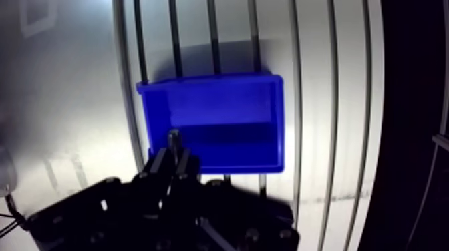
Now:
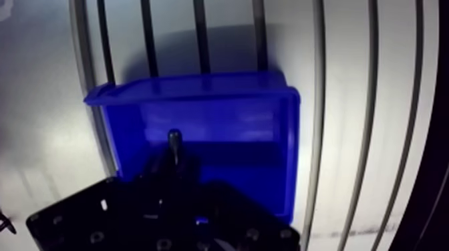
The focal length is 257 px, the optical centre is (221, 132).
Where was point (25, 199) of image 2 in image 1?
[46, 191]
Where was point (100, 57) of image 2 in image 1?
[136, 62]
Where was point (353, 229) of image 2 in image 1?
[333, 195]
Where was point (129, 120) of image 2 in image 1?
[160, 108]
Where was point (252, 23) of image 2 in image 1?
[250, 39]
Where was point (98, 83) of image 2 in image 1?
[133, 82]
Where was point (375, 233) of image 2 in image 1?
[352, 198]
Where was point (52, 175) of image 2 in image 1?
[81, 162]
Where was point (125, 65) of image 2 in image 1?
[156, 69]
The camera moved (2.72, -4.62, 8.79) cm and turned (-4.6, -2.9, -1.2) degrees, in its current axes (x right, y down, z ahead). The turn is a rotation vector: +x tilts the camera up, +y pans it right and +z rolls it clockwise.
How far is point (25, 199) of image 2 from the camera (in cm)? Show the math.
In image 1: (46, 191)
Lens distortion: too large to triangulate
Estimated depth ≈ 34.8 cm
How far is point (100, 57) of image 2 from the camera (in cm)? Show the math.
In image 1: (136, 62)
Lens distortion: too large to triangulate
Estimated depth ≈ 23.2 cm
